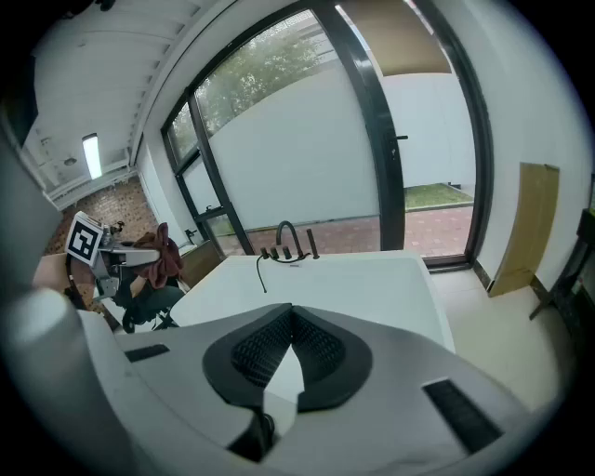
Q1. Looking at this photo, what's the depth of the tub seen at x=363, y=280? (in m) Roughly is fine. Number only.
A1. 0.75

Q2. Looking at this photo, what's the depth of the spot at pixel x=331, y=162? (in m) Roughly is fine. Number only.
A2. 0.98

Q3. Looking at this photo, what's the depth of the spot at pixel x=307, y=199? (in m) Roughly is fine. Number only.
A3. 1.21

Q4. Looking at this photo, what's the depth of the spot at pixel x=177, y=219? (in m) Roughly is fine. Number only.
A4. 1.75

Q5. Looking at this photo, what's the depth of the spot at pixel x=382, y=268? (in m) Roughly is fine. Number only.
A5. 0.67

Q6. Looking at this photo, what's the depth of the spot at pixel x=257, y=146? (in m) Roughly is fine. Number only.
A6. 1.12

Q7. Can you tell how far the spot at pixel x=186, y=198 is from the camera? (in m) Roughly is fine. Number only.
A7. 1.82

